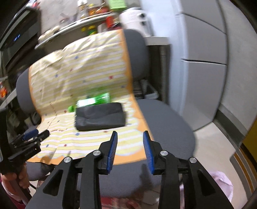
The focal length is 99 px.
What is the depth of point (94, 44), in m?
0.358
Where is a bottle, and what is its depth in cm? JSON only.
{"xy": [94, 100], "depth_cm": 39.8}
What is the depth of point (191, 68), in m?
0.416
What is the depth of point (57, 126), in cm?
34.6
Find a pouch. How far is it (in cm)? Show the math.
Position in the image: (100, 116)
Edges: (98, 104), (101, 130)
Apparent size = sqrt((101 - 98)^2 + (130 - 104)^2) = 26 px
True size ≈ 8.9 cm
Depth = focal length * true size / apparent size = 99 * 8.9 / 26 = 33.9 cm
